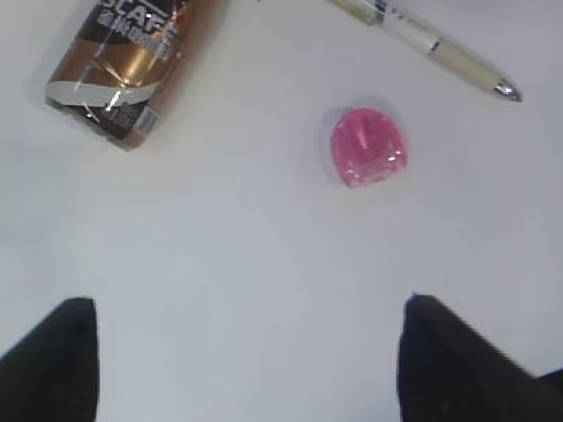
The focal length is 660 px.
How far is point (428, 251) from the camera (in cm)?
36.8
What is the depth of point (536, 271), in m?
0.363
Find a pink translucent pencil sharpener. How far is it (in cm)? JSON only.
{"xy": [368, 147], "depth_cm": 35.8}
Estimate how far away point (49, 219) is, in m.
0.387
